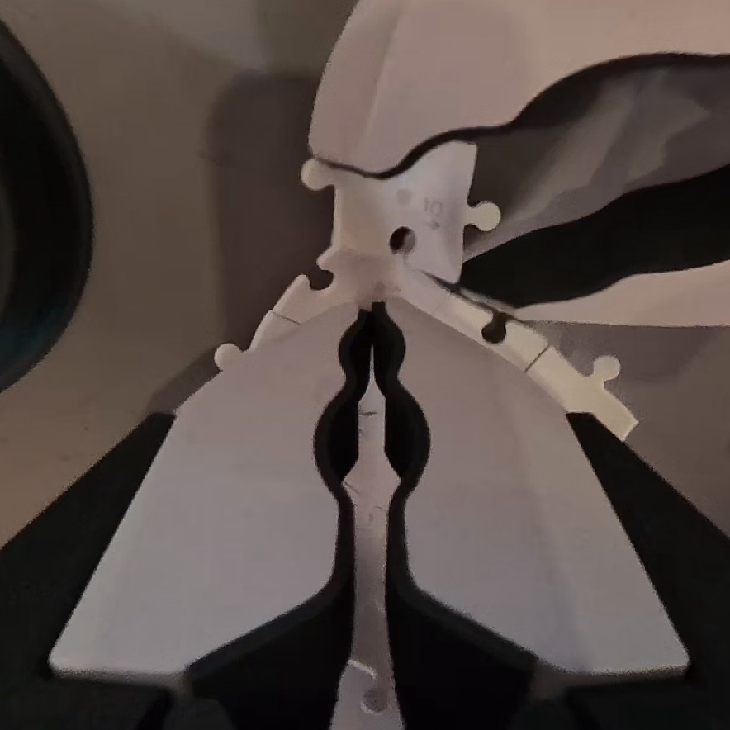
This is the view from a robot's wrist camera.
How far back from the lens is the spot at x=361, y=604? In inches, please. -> around 7.6in
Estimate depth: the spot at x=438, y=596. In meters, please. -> around 0.070m
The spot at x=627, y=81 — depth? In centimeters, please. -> around 13.6cm
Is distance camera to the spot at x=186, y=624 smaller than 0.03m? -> no
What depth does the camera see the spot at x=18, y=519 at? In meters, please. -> around 0.152m
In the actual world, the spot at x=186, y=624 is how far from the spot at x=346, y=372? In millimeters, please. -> around 47mm
